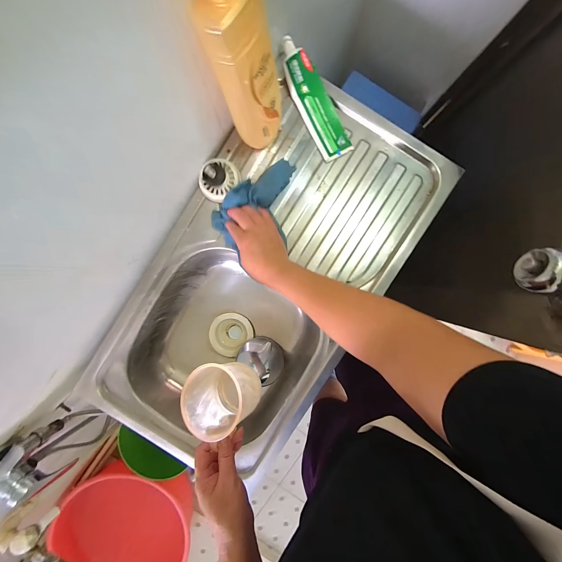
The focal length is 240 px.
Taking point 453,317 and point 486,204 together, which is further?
point 453,317

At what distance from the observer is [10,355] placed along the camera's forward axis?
312 millimetres

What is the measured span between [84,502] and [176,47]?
1.659m

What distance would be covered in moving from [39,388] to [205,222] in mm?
398

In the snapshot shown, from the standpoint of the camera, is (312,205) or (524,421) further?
(312,205)

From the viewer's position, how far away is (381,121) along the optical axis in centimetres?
43.2

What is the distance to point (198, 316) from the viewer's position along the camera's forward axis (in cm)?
56.1

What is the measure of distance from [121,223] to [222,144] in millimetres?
221

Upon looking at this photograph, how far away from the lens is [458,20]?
558 millimetres

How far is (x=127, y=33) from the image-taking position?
0.963ft

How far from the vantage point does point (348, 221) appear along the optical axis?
1.478ft

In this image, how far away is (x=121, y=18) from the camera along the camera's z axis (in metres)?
0.282

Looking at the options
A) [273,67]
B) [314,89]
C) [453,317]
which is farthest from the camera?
[453,317]

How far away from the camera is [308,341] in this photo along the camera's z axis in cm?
54.2

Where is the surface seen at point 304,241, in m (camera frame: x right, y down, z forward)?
(0.045, -0.075, 0.452)

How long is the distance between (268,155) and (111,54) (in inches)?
9.54

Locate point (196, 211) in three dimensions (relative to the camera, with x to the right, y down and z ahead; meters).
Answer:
(-0.158, -0.130, 0.446)

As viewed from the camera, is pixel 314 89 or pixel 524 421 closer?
pixel 524 421

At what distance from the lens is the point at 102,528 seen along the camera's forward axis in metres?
1.133

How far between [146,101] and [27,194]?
19.9 centimetres

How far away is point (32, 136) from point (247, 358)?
49.2 cm

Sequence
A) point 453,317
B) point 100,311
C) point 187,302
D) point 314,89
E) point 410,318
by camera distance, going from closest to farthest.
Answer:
point 410,318 < point 314,89 < point 100,311 < point 187,302 < point 453,317

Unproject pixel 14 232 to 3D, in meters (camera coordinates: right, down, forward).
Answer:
(-0.318, -0.058, 0.285)
